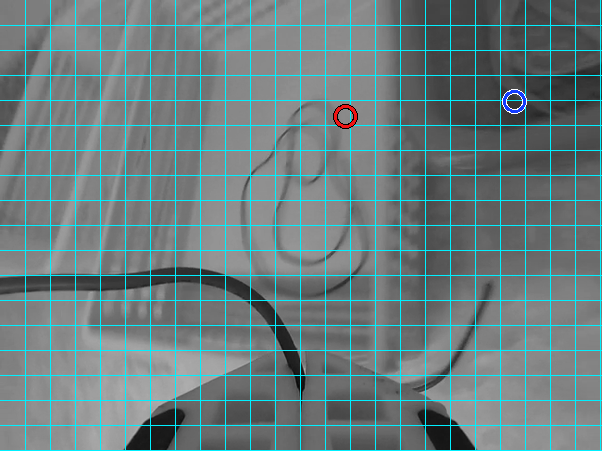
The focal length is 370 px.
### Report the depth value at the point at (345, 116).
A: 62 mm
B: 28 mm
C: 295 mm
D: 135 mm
C

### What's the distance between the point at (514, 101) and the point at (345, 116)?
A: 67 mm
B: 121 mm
B

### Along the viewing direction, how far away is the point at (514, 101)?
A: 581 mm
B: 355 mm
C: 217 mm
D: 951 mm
C

